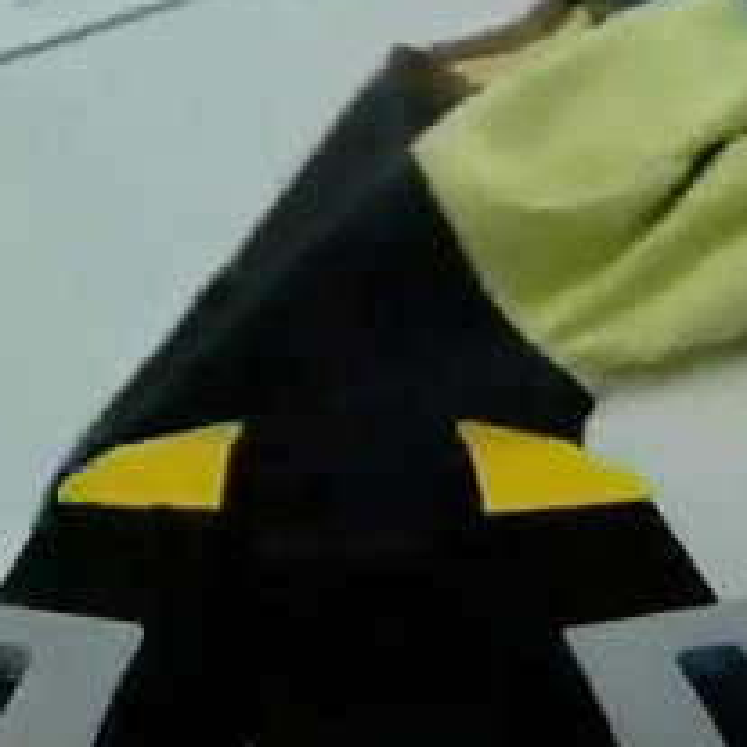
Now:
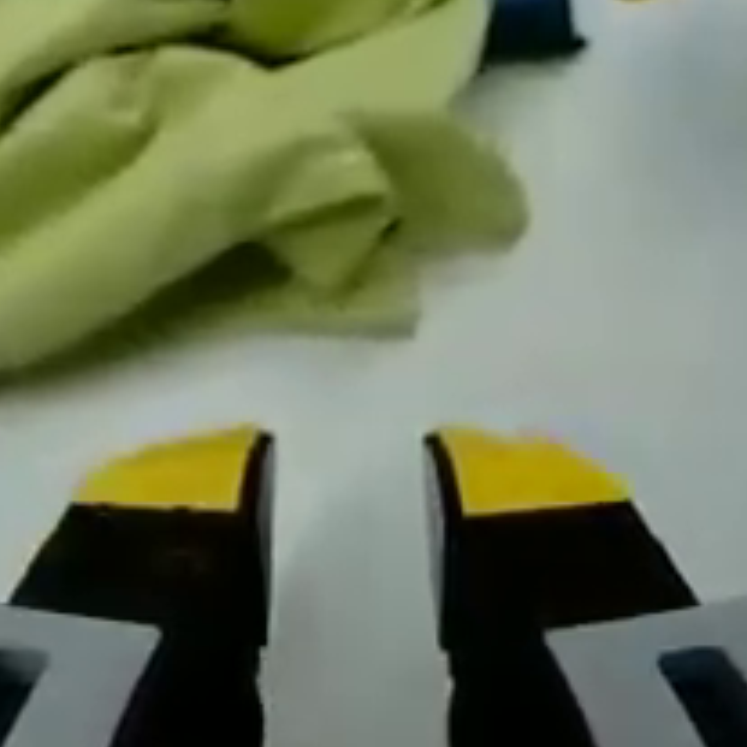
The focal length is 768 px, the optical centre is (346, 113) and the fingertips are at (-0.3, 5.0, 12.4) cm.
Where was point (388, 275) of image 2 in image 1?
out of view
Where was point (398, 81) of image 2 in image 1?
out of view
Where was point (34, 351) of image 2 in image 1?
[729, 336]
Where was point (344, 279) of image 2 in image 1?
out of view
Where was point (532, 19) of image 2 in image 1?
out of view
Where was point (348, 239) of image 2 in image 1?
out of view
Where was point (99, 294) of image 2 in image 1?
out of view
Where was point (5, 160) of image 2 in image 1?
[708, 200]
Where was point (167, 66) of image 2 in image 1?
out of view
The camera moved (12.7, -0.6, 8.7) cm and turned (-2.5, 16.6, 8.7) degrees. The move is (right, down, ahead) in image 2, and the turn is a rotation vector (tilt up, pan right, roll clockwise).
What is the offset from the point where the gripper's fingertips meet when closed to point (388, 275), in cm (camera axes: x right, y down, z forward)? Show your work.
Match in image 1: out of view, so can't triangulate
Estimated depth ≈ 18.4 cm
Right of the camera = (x - centre x) × depth / focal length = (388 - 346) × 18.4 / 768 = 1.0 cm
Down from the camera = (y - centre y) × depth / focal length = (275 - 113) × 18.4 / 768 = 3.9 cm
From the fingertips = (right, down, depth) - fingertips = (1.0, 3.9, 18.4) - (-0.3, 5.0, 12.4) = (1.3, -1.1, 6.0) cm
Would the fingertips close on that exact spot? no
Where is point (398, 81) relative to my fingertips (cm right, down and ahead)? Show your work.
Match in image 1: out of view, so can't triangulate
Estimated depth ≈ 19.4 cm
Right of the camera = (x - centre x) × depth / focal length = (398 - 346) × 19.4 / 768 = 1.3 cm
Down from the camera = (y - centre y) × depth / focal length = (81 - 113) × 19.4 / 768 = -0.8 cm
From the fingertips = (right, down, depth) - fingertips = (1.3, -0.8, 19.4) - (-0.3, 5.0, 12.4) = (1.6, -5.8, 7.0) cm
Would the fingertips close on that exact spot? no
